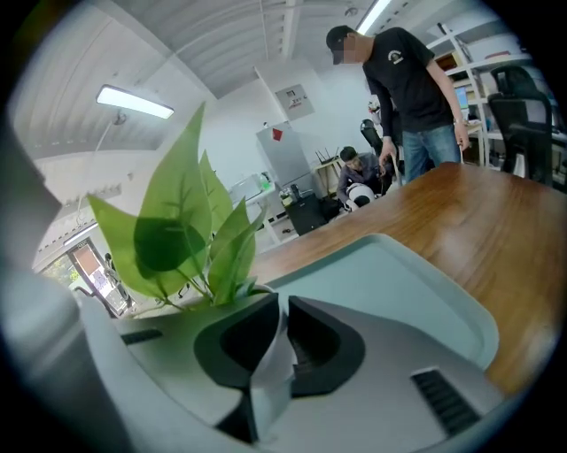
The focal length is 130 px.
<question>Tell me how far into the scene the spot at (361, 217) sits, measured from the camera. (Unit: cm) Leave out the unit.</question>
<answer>29</answer>
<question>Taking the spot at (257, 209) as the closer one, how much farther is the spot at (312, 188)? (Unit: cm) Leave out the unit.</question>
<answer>42</answer>
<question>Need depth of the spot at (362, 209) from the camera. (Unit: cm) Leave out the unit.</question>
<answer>32</answer>
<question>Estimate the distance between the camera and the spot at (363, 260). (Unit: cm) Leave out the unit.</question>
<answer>19</answer>
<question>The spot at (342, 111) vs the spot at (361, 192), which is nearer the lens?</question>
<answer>spot at (361, 192)</answer>
